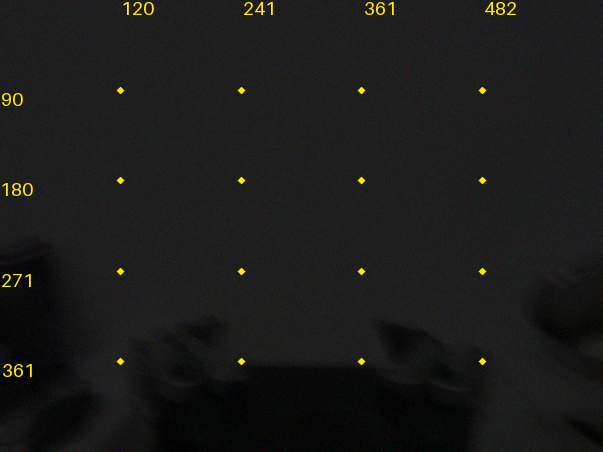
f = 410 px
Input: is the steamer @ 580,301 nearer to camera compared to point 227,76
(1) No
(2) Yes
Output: (2)
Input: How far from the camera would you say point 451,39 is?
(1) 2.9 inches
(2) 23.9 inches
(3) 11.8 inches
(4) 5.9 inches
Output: (2)
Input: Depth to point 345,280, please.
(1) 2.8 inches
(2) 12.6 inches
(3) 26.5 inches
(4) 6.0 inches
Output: (3)
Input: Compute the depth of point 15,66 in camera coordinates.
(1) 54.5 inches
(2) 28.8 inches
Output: (2)
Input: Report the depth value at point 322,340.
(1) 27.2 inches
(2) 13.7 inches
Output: (1)
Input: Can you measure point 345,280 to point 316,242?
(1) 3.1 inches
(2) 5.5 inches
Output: (1)
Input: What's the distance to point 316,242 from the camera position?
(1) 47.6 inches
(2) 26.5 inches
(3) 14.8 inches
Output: (2)
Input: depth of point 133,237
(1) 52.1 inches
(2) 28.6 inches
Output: (2)
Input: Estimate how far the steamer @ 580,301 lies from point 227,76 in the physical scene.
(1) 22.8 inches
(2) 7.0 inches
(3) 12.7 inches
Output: (1)
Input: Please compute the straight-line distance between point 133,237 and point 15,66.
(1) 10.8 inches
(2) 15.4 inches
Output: (2)
